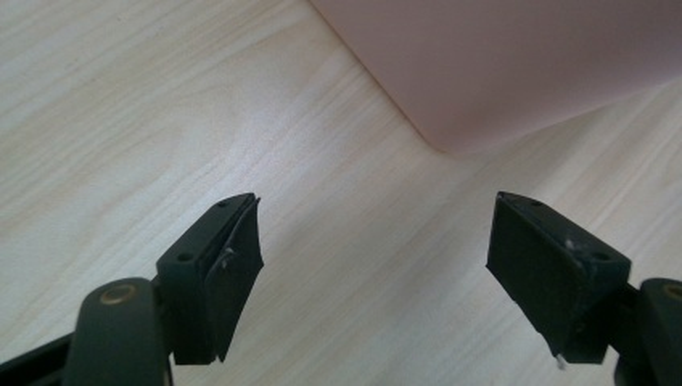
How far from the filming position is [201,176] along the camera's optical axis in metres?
0.155

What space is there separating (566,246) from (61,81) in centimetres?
19.1

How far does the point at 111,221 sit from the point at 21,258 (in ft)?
0.118

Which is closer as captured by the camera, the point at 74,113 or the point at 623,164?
the point at 74,113

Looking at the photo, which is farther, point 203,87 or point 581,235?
point 203,87

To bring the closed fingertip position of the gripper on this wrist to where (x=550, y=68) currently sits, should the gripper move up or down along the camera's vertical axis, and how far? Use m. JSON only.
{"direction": "up", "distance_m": 0.044}

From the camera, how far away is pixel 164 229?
150 mm

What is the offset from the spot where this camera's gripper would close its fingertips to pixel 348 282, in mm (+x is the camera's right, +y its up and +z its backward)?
(-6, -34, -49)

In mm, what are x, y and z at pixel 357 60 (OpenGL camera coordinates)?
(8, 65, -170)

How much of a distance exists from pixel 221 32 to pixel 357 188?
9.6 centimetres

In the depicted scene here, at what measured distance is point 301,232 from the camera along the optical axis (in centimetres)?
16.0

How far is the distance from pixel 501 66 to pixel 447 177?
6.9cm

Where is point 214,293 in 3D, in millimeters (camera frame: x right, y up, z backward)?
(-26, -21, -72)

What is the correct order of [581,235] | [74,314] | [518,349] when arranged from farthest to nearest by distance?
[518,349] → [74,314] → [581,235]

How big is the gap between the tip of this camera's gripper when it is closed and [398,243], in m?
0.059

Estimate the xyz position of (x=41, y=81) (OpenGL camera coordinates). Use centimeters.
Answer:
(-12.7, 4.7, -14.6)

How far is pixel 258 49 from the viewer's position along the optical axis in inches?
6.41

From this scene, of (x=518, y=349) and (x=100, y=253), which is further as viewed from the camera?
(x=518, y=349)

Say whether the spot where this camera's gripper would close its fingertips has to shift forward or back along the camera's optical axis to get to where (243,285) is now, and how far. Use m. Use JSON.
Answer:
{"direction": "back", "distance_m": 0.025}

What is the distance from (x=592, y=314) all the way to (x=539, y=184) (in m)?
0.127

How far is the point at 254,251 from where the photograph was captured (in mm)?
98

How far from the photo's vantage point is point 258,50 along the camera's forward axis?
163 millimetres

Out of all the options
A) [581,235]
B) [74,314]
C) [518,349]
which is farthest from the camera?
[518,349]

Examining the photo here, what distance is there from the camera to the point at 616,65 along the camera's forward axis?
9.0cm

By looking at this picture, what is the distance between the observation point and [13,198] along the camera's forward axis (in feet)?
0.464

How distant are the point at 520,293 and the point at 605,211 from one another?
0.455ft

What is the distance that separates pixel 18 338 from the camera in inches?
5.45
